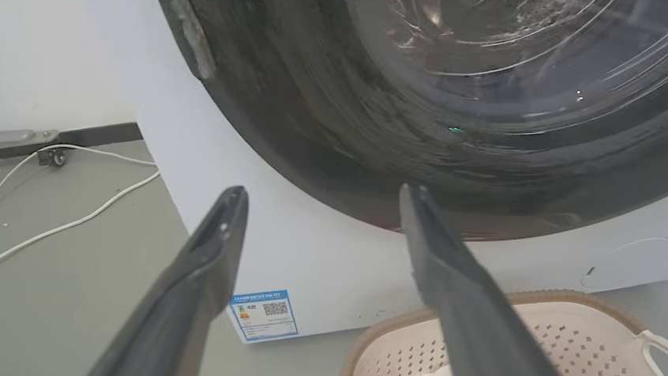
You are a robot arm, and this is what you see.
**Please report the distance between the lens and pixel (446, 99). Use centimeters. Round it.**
31

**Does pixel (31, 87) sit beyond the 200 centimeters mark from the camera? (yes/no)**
No.

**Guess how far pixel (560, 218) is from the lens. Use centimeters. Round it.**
35

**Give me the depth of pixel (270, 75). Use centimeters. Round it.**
24

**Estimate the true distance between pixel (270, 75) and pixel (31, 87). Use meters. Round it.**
0.90

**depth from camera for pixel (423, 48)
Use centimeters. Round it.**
30

